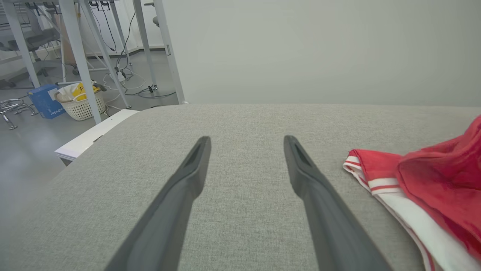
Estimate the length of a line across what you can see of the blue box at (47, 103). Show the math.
True size ≈ 22.6 cm
Edge pixels: (40, 86), (54, 117)
Apparent size = √((54 - 40)² + (117 - 86)²) = 34 px
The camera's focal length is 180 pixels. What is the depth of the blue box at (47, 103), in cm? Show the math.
Depth = focal length · true size / apparent size = 180 · 22.6 / 34 = 119.6 cm
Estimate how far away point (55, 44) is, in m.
2.142
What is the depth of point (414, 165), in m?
0.180
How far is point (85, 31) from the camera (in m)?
2.281
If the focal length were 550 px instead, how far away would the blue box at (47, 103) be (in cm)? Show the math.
Depth = focal length · true size / apparent size = 550 · 22.6 / 34 = 365.6 cm
